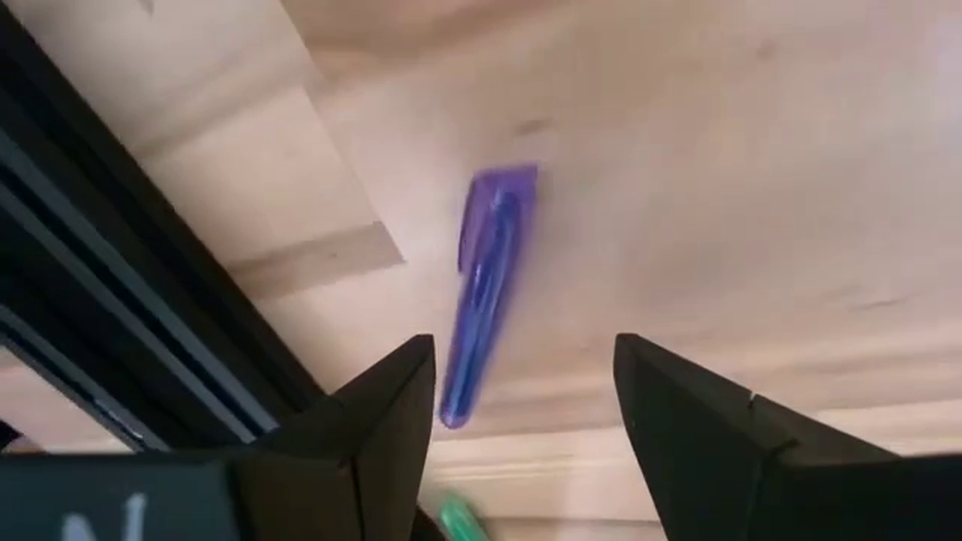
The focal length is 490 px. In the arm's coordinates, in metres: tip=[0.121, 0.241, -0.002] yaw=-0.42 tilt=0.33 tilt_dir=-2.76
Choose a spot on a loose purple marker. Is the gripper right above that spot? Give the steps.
Loose purple marker: pixel (486, 289)
Going straight down, the gripper lands at: (540, 316)
Offset right in the image ≈ -0.013 m
Offset up in the image ≈ 0.011 m
Image right, in the arm's axes = (cos(yaw), sin(yaw)) = (cos(-0.42), sin(-0.42)) = (0.913, -0.408)
Image up, in the arm's axes = (-sin(yaw), cos(yaw)) = (0.408, 0.913)
Move = offset right × image right + offset up × image up = -0.013 × (0.913, -0.408) + 0.011 × (0.408, 0.913) = (-0.007, 0.015) m
Goal = tip + move = (0.121, 0.241) + (-0.007, 0.015) = (0.114, 0.256) m
Length of the move = √((-0.007)² + 0.015²) = 0.017 m
Lined up (within 0.02 m)? 0.017 < 0.02, so yes
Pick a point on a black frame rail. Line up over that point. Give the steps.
Black frame rail: pixel (136, 314)
Going straight down, the gripper lands at: (540, 316)
Offset right in the image ≈ -0.103 m
Offset up in the image ≈ -0.001 m
Image right, in the arm's axes = (cos(yaw), sin(yaw)) = (cos(-0.42), sin(-0.42)) = (0.913, -0.408)
Image up, in the arm's axes = (-sin(yaw), cos(yaw)) = (0.408, 0.913)
Move = offset right × image right + offset up × image up = -0.103 × (0.913, -0.408) + (-0.001) × (0.408, 0.913) = (-0.094, 0.041) m
Goal = tip + move = (0.121, 0.241) + (-0.094, 0.041) = (0.027, 0.282) m
Length of the move = √((-0.094)² + 0.041²) = 0.103 m
Lined up before moving (within 0.02 m)? 0.103 ≥ 0.02, so no
